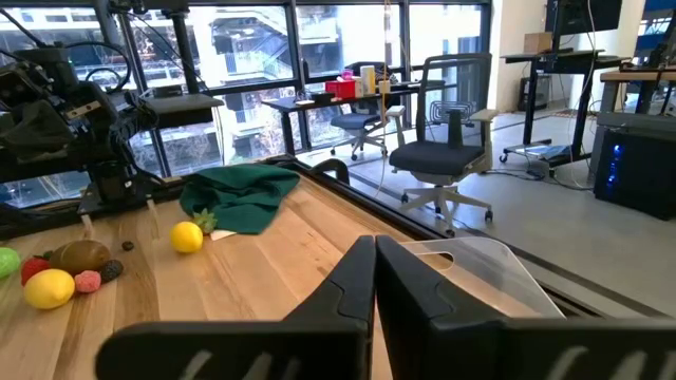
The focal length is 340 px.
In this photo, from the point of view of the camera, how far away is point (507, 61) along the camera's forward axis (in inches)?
128.75

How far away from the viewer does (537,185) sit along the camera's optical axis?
9.615 feet

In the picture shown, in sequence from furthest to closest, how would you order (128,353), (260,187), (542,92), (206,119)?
(542,92) > (206,119) > (260,187) > (128,353)

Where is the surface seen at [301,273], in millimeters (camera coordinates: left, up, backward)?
(52, -102, -427)

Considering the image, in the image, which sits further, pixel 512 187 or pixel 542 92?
pixel 542 92

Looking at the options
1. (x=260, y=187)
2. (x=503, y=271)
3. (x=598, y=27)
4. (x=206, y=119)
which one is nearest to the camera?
(x=503, y=271)

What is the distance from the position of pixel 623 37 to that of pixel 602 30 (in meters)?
1.251

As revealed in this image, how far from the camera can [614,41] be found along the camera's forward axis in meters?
3.521

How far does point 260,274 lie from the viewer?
431mm

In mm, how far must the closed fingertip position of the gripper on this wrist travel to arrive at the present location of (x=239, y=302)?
323

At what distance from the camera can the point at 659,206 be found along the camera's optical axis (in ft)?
7.551

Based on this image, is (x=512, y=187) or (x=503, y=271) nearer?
(x=503, y=271)

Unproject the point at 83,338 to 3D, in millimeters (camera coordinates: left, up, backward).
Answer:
(266, -150, -348)

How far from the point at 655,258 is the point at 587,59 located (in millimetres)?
1553

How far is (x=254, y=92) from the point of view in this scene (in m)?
3.372

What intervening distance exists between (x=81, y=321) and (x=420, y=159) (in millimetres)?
1984

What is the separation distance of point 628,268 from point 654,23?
2724 millimetres

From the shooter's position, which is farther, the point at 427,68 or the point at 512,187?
the point at 512,187

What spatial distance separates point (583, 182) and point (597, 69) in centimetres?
92.4

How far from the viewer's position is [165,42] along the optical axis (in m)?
2.717

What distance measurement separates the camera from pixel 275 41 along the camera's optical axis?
11.265 ft

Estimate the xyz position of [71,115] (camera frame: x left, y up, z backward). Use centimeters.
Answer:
(38.6, 10.8, -48.1)

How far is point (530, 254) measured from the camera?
199.9cm

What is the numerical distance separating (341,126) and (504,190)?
152.7 cm

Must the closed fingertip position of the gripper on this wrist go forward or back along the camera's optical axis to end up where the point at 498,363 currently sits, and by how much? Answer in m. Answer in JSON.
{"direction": "back", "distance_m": 0.072}

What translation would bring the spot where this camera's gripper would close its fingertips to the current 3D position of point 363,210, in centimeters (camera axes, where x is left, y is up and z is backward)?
(-2.4, -1.3, -47.4)

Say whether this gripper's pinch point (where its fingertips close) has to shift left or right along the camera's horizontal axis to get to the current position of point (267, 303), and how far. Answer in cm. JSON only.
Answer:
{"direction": "left", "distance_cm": 9.5}
